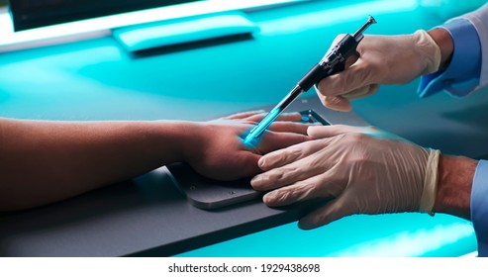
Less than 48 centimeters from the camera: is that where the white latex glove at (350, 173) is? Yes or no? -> no
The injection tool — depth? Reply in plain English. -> Along the camera's viewing axis, the injection tool is 105 centimeters out.
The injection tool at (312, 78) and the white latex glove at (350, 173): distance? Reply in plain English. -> The straight-line distance between the injection tool at (312, 78) and the white latex glove at (350, 173) is 11 centimeters.
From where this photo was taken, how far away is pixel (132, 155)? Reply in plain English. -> The distance between the lens and pixel (132, 155) is 100 centimeters.
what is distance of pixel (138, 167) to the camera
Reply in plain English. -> Measured from the camera, pixel (138, 167) is 100 centimeters away.
